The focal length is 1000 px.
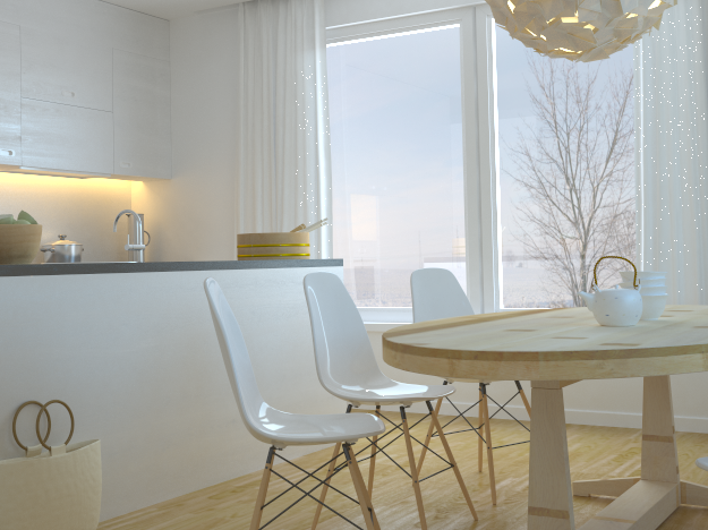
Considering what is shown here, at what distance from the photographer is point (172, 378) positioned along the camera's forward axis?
405cm

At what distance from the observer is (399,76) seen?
633 centimetres

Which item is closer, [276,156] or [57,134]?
[57,134]

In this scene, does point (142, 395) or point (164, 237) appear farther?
point (164, 237)

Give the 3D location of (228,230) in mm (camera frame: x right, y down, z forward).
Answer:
(-869, -239, 6890)

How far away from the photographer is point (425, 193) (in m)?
6.26

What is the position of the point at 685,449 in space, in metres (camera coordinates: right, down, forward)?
(1.59, 0.88, 4.96)

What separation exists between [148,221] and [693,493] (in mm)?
4546

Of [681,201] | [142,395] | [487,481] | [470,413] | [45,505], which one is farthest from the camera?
[470,413]

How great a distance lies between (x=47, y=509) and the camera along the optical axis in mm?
3256

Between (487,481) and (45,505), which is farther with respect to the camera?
(487,481)

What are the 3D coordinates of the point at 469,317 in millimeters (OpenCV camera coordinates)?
(411, 187, 3624)

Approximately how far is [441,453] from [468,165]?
1.92 meters

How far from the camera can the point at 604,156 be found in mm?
5711

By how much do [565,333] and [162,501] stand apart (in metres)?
1.93

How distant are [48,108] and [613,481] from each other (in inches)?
159

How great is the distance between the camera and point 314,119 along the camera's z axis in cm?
651

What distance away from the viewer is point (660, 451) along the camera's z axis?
12.6 ft

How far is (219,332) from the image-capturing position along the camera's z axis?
8.95 feet

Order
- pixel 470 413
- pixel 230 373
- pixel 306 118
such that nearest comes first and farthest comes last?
pixel 230 373
pixel 470 413
pixel 306 118

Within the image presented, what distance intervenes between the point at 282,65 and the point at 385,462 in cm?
298

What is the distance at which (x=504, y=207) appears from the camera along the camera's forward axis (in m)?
6.01

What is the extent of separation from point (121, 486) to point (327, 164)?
315cm
